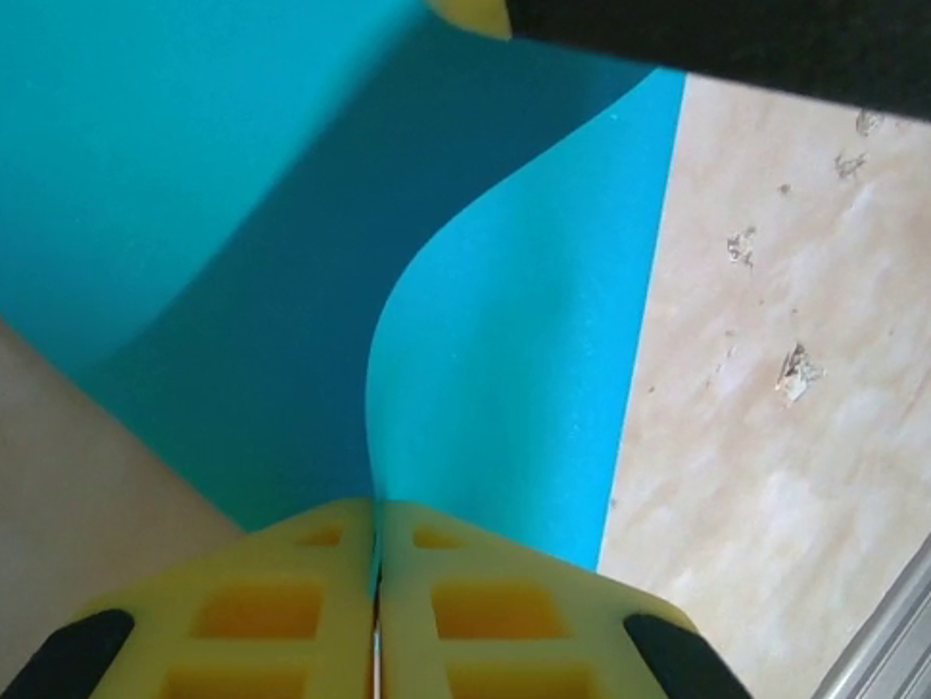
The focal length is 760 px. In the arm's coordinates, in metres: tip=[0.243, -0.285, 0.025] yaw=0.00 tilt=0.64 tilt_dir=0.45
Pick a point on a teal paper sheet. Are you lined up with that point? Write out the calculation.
Teal paper sheet: pixel (141, 100)
Where the gripper would land if lowered straight down: (345, 507)
Offset right in the image ~ -0.024 m
Offset up in the image ~ 0.052 m
Image right, in the arm's axes = (cos(yaw), sin(yaw)) = (cos(0.00), sin(0.00)) = (1.000, 0.000)
Image up, in the arm's axes = (-sin(yaw), cos(yaw)) = (0.000, 1.000)
Move = offset right * image right + offset up * image up = -0.024 * (1.000, 0.000) + 0.052 * (0.000, 1.000) = (-0.024, 0.052) m
Target = tip + move = (0.243, -0.285) + (-0.024, 0.052) = (0.219, -0.233) m
Length of the move = sqrt((-0.024)**2 + 0.052**2) = 0.057 m
Lined up (within 0.02 m)? 0.057 >= 0.02, so no
